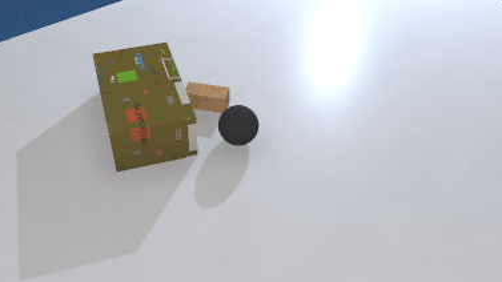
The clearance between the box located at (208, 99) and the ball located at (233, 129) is 3.1 cm.
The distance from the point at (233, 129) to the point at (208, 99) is 9.5 cm.
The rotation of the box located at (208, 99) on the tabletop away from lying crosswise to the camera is 11°.
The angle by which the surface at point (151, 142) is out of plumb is 0°.
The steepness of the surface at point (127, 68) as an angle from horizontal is 0°.
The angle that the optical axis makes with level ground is 44°.
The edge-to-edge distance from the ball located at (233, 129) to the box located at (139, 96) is 3.5 cm.
